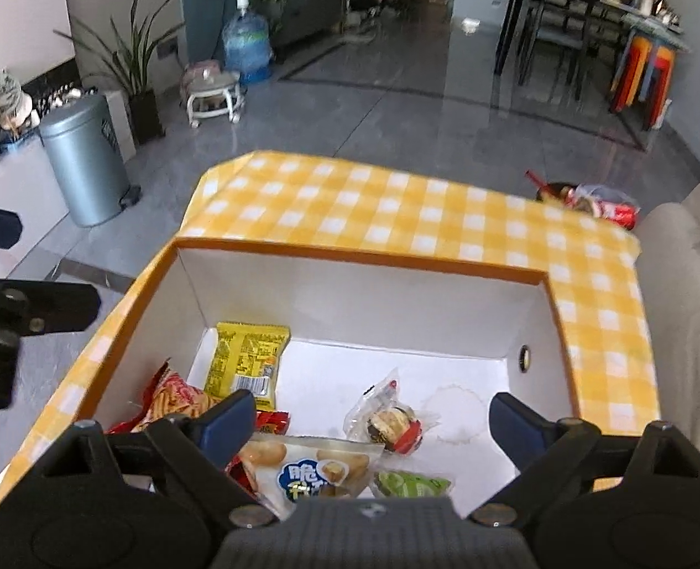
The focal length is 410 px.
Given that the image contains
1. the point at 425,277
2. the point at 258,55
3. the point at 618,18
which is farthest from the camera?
the point at 618,18

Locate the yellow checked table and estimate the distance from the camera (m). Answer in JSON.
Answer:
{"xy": [381, 203], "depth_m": 0.538}

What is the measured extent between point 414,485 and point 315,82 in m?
2.26

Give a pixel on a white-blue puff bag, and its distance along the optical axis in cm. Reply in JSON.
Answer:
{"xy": [320, 474], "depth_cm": 23.9}

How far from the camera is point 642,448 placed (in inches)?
2.60

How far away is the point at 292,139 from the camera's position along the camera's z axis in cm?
159.2

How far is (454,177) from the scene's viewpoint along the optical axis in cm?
139.8

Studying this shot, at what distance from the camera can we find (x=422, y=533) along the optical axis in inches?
1.95

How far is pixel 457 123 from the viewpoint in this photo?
68.64 inches

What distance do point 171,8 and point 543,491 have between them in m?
2.42

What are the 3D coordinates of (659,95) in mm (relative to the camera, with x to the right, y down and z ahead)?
(1835, -1167, 1775)

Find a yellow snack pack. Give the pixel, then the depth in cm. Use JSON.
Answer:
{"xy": [248, 363], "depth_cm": 34.4}

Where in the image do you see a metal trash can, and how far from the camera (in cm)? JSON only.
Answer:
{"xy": [88, 164], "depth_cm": 106.5}

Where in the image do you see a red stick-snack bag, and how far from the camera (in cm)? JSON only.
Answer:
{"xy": [176, 396], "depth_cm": 25.2}

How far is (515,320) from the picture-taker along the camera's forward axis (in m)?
0.32

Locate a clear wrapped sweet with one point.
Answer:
(392,418)

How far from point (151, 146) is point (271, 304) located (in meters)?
1.61

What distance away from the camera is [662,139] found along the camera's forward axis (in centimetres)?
189.9

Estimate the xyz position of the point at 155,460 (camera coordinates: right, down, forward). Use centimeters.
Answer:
(-4.3, 3.7, 7.7)

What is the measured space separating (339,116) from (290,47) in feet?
3.92

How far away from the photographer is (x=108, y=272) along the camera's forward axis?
3.408 ft

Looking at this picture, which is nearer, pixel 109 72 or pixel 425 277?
pixel 425 277

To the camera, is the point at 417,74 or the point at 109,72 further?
the point at 417,74
